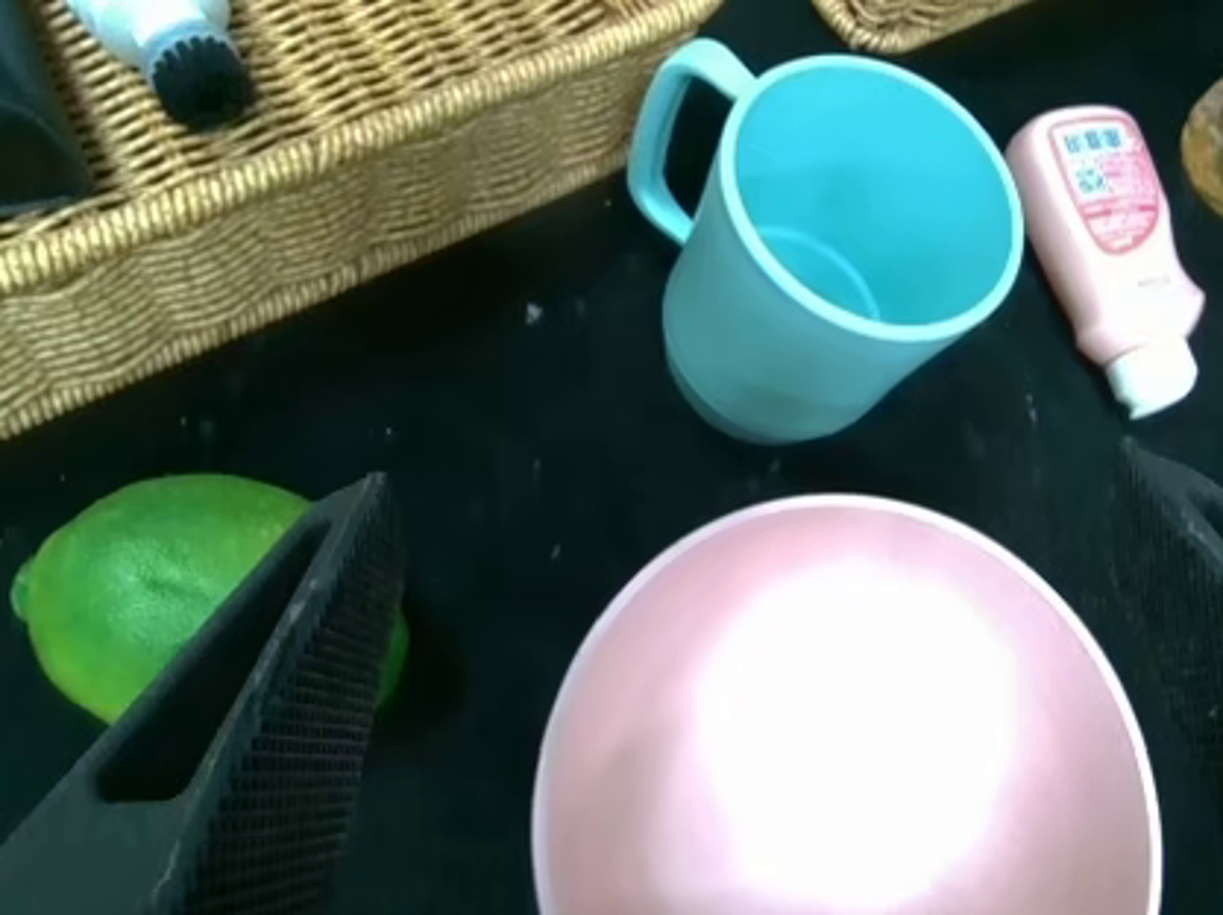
Suppose the image is cut down the middle and the two halves trade places. Would the blue mug then sit in the right-hand half?
=> No
A horizontal line sweeps down the photo from the top edge. Which of the blue mug or the green fruit at (127, 576) does it touch first?
=> The blue mug
Which way, right or left, would the blue mug travel in the picture if someone kicked it straight at the green fruit at (127, 576)?
=> Left
Cutting away the image from the bottom up, is the green fruit at (127, 576) gone before the blue mug?
=> Yes
Would a depth camera at this viewpoint give the blue mug a greater depth reading than the green fruit at (127, 576)?
=> Yes
